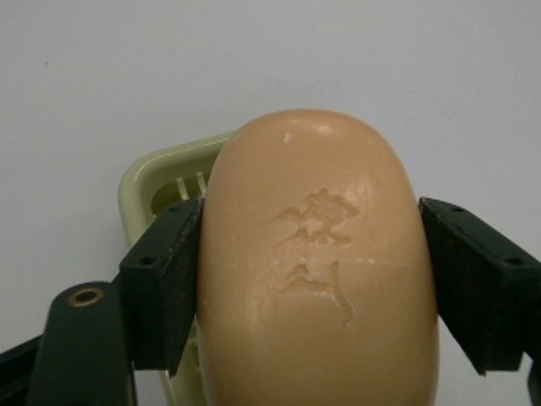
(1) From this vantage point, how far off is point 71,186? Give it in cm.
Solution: 17.5 cm.
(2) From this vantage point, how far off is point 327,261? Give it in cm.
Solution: 7.5 cm.
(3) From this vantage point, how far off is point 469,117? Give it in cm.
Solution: 21.7 cm.
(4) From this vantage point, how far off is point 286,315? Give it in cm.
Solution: 7.1 cm.
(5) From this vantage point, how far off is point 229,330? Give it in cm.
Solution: 7.3 cm.
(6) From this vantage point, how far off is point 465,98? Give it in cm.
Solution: 22.5 cm.
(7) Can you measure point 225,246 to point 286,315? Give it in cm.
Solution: 2.0 cm.
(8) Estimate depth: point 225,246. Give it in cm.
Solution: 8.0 cm.
